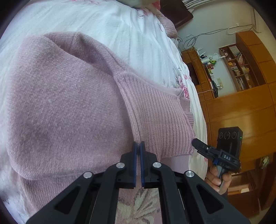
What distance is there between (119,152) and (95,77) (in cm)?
10.6

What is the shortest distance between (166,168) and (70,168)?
0.304 feet

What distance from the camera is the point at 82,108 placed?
10.6cm

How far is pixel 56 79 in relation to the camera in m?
0.085

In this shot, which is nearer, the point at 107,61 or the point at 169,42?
the point at 107,61

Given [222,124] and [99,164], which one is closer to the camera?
[99,164]

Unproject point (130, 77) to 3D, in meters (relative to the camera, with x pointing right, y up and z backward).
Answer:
(-0.011, 0.062, -0.163)

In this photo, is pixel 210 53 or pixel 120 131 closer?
pixel 120 131

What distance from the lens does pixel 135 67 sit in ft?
0.781

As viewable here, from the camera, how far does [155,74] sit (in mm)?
300

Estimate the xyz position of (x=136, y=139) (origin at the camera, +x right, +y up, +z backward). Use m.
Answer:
(-0.002, -0.029, -0.134)

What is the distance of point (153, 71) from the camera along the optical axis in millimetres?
293

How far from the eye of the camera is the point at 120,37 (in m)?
0.217

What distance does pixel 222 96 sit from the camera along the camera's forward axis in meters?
1.318

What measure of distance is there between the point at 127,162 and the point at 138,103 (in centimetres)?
9.5

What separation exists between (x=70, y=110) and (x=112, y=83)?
76mm

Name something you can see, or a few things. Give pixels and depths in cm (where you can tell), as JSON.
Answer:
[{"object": "white floral bedsheet", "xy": [129, 29], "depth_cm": 25.1}, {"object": "ribbed hem band", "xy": [155, 117]}, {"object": "pink knitted sweater", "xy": [69, 103], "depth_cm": 9.5}]

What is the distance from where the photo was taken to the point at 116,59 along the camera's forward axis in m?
0.146
